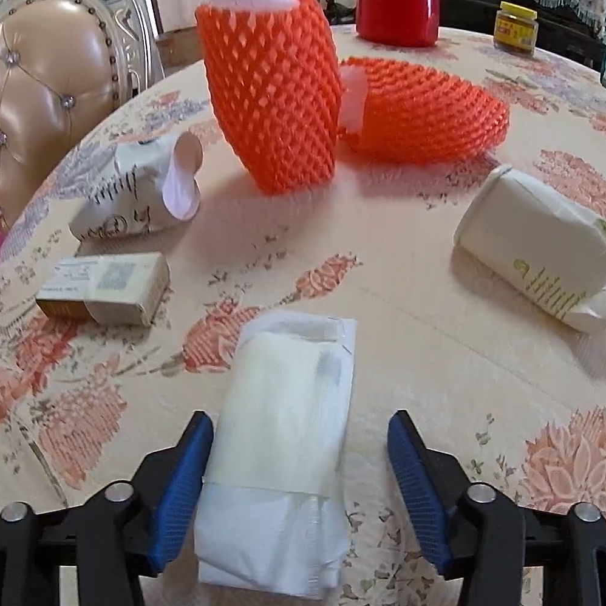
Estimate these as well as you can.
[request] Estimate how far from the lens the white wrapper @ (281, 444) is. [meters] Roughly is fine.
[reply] Approx. 0.10 m
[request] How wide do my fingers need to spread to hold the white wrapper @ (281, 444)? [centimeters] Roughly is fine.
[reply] Approx. 4 cm
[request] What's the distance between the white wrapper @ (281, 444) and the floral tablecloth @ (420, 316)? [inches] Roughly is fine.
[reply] Approx. 3 in
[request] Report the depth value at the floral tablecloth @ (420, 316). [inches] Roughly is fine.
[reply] Approx. 6 in
